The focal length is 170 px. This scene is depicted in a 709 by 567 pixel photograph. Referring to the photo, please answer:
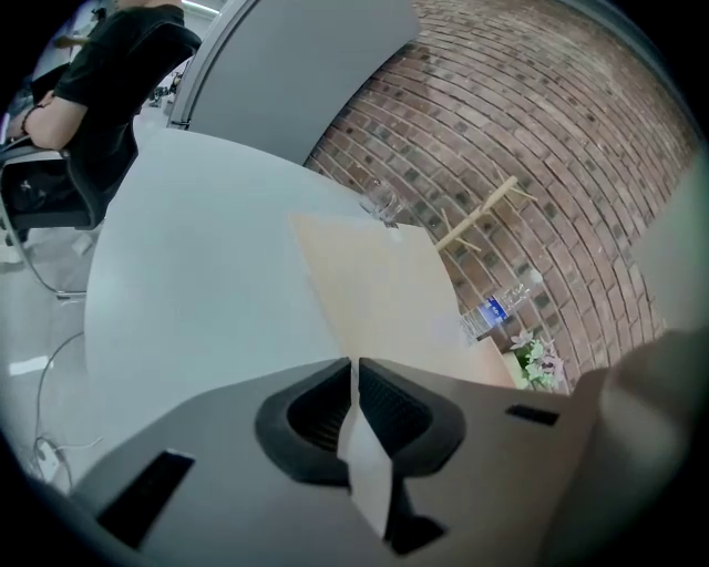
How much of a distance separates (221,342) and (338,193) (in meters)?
0.41

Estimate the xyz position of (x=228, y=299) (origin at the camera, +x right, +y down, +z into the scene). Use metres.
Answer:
(-0.094, 0.015, 0.108)

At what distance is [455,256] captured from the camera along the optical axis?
457mm

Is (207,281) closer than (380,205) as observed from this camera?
Yes

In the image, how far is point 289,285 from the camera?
0.495ft

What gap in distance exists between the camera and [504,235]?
1.211 ft

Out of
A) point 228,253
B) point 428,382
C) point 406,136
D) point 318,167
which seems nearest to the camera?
point 428,382

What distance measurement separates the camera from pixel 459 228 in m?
0.36

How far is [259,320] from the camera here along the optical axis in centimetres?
11.5

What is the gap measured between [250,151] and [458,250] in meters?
0.57

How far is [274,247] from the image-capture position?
165 millimetres

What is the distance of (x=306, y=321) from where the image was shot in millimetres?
139

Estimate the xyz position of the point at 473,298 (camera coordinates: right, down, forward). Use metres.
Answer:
(0.361, 0.059, 0.443)

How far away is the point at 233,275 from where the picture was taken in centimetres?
12.0

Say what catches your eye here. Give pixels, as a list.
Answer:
- cover [388, 289]

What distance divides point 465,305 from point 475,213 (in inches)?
10.78

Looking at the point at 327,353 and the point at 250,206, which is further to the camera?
the point at 250,206

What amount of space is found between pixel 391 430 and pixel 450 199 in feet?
1.83
